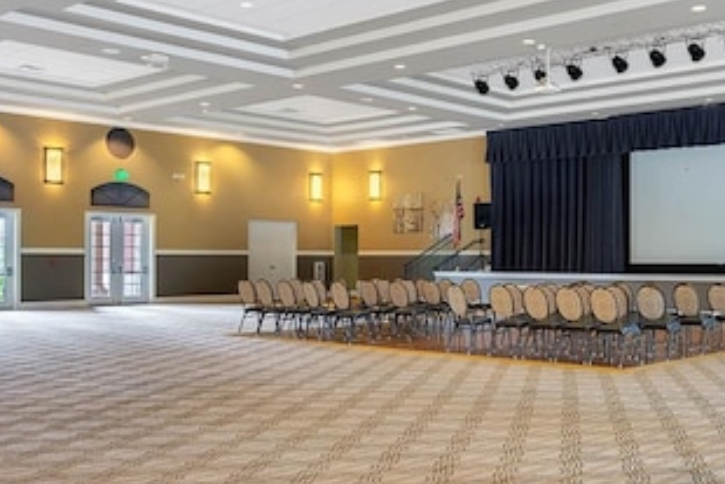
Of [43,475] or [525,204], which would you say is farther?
[525,204]

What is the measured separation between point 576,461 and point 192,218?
1742cm

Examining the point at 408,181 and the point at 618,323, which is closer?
the point at 618,323

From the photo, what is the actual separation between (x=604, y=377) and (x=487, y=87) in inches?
307

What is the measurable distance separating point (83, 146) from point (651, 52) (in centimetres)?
1277

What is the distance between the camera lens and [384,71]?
546 inches

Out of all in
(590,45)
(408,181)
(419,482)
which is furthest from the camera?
(408,181)

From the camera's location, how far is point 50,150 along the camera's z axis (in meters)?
19.5

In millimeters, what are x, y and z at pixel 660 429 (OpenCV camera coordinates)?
(2080, 1306, 5918)

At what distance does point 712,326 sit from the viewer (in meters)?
10.9

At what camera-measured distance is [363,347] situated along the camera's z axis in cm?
1153

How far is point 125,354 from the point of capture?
35.9 feet

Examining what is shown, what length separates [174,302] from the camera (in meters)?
21.1

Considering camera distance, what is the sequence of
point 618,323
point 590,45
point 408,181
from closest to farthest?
point 618,323 → point 590,45 → point 408,181

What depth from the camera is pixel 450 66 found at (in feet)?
44.5

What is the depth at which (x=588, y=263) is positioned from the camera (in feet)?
60.6

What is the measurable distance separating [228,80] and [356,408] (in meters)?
9.28

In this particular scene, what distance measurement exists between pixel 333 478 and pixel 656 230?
14.0 m

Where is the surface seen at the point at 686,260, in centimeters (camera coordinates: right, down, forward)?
(637, 37, 1667)

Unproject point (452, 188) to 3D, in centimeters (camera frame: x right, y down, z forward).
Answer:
(226, -133, 2166)

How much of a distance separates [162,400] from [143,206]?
13.8 meters

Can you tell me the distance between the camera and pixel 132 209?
20.6 meters

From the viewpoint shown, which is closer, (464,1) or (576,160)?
(464,1)
